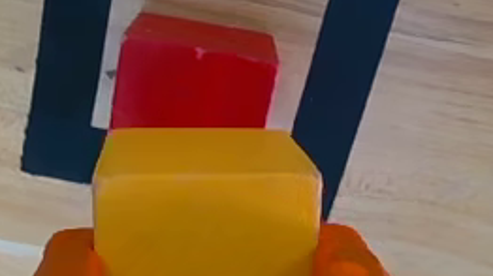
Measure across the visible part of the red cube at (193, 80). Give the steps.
Physical span: about 4.0 cm
Endpoints: (116, 68), (273, 93)
Span in pixels = sqrt((273 - 116)^2 + (93 - 68)^2) = 159 px
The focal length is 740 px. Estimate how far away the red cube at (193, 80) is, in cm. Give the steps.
Distance from the camera = focal length * physical span / span in pixels = 740 * 4.0 / 159 = 18.6 cm
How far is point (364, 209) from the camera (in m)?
0.240
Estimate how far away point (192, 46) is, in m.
0.183
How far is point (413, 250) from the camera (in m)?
0.244
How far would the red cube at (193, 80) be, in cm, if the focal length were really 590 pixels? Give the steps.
Distance from the camera = focal length * physical span / span in pixels = 590 * 4.0 / 159 = 14.8 cm
